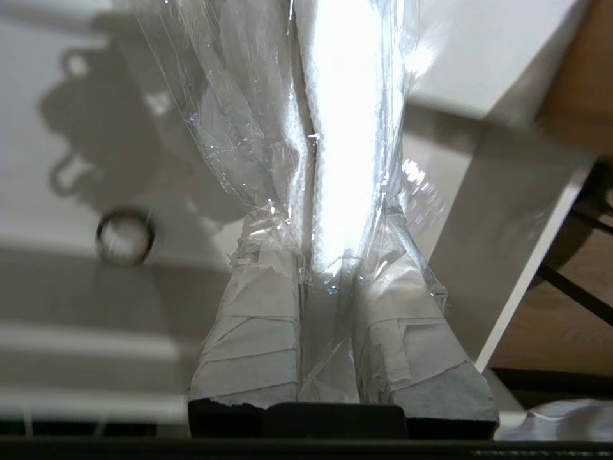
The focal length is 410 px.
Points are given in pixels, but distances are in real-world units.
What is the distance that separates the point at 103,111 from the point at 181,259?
0.606ft

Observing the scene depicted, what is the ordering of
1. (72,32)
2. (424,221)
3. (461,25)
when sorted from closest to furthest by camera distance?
(461,25) < (72,32) < (424,221)

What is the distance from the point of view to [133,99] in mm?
400

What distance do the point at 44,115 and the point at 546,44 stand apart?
0.421 m

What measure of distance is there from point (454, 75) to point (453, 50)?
0.015 metres

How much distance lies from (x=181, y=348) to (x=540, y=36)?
1.236 feet

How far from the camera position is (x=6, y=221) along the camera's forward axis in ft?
1.369

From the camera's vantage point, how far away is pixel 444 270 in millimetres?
544

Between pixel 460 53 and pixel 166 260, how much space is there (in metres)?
0.375

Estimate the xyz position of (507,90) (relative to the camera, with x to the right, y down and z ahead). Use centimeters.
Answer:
(12.7, -8.8, 26.7)

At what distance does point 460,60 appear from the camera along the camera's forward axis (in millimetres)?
252

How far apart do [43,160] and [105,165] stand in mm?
59

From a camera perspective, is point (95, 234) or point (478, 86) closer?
point (478, 86)

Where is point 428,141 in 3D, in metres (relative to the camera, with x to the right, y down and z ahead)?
(0.142, -0.104, 0.492)

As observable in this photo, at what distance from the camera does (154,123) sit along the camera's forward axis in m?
0.413

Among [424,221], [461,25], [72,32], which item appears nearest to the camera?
[461,25]

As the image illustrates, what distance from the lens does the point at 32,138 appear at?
0.392 metres

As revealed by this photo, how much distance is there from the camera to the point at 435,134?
1.608 ft

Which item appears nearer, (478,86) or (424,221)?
(478,86)

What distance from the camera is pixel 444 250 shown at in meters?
0.552

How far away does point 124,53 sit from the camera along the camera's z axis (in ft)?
1.255

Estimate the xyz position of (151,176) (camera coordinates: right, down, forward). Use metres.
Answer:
(-0.166, -0.058, 0.433)

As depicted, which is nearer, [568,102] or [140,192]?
[568,102]
